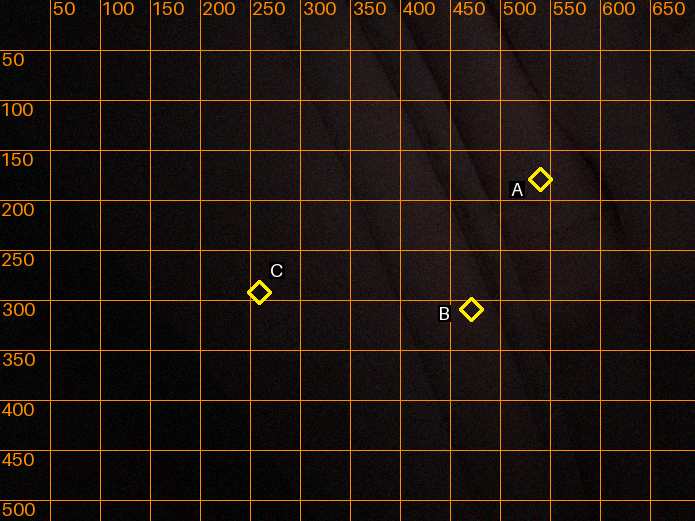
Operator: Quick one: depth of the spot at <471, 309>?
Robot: Estimated at 12.5 cm.
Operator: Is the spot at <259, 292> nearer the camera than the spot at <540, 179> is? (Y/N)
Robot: Y
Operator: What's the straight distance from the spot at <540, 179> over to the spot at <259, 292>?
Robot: About 6.0 cm apart.
